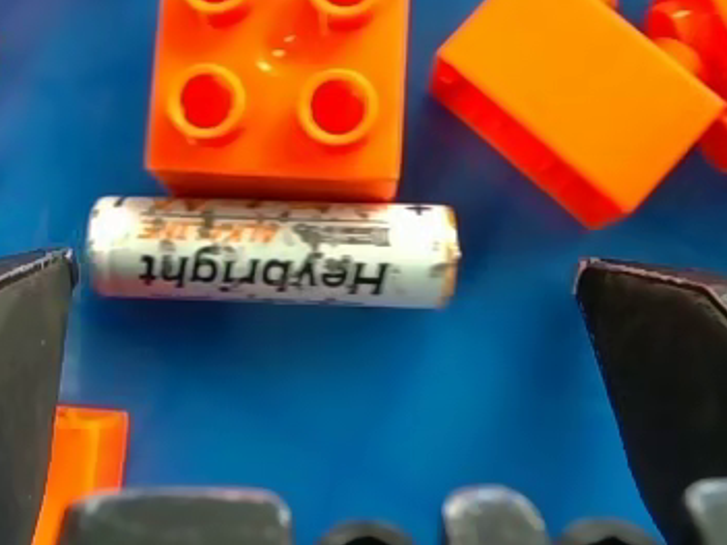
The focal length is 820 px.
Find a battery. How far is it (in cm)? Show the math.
Location: (152, 247)
Edge pixels: (87, 247), (460, 258)
Span in the image = √((460 - 87)² + (258 - 247)²) = 373 px
Actual span ≈ 4.7 cm
Distance from the camera = focal length · actual span / span in the image = 820 · 4.7 / 373 = 10.3 cm
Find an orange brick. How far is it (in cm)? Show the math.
Location: (282, 44)
Edge pixels: (155, 64), (403, 73)
Span in the image = √((403 - 155)² + (73 - 64)²) = 248 px
Actual span ≈ 2.9 cm
Distance from the camera = focal length · actual span / span in the image = 820 · 2.9 / 248 = 9.6 cm
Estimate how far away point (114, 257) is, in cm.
10.3
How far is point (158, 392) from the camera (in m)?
0.115
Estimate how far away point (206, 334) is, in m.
0.115
